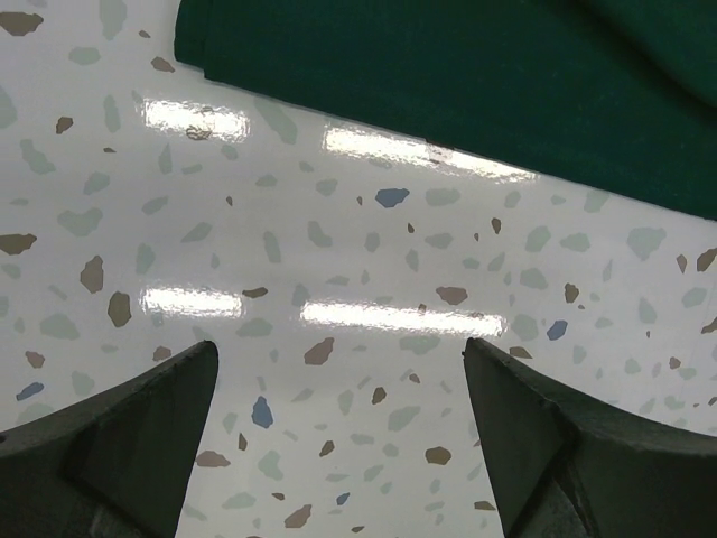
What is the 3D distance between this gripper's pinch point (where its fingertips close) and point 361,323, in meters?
0.119

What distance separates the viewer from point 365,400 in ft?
0.914

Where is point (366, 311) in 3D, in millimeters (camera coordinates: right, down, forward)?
(1, 23, 266)

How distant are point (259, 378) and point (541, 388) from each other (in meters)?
0.200

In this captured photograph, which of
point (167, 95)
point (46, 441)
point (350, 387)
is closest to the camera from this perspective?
point (46, 441)

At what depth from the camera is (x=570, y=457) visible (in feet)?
0.251

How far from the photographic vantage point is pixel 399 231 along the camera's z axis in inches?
10.15

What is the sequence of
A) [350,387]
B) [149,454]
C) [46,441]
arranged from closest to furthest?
[46,441] < [149,454] < [350,387]

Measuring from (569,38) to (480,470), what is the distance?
0.279m

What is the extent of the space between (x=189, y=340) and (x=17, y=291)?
9.2 cm

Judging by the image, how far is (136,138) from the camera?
0.737 ft

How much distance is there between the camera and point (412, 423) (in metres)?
0.288

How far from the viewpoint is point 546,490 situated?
87mm

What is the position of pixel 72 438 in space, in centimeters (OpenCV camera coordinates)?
(-4.9, 2.8, 7.2)

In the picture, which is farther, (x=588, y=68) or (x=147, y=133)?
(x=588, y=68)

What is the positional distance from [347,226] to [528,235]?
0.372ft

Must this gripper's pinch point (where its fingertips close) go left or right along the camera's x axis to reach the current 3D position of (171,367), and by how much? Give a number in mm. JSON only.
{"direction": "left", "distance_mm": 43}

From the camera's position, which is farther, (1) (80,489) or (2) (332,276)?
(2) (332,276)

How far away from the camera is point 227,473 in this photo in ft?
0.901

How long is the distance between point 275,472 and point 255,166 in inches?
7.53

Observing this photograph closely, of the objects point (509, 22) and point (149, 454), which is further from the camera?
point (509, 22)

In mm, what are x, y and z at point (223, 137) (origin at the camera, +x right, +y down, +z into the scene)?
(-76, -72, 231)

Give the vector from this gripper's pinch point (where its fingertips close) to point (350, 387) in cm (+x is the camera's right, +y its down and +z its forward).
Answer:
(-0.2, 4.8, 12.7)

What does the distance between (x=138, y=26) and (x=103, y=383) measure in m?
0.194

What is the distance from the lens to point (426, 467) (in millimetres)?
297

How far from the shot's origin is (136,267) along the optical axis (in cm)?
23.8

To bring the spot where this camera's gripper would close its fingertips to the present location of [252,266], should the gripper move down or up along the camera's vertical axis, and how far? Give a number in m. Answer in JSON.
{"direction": "up", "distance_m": 0.028}
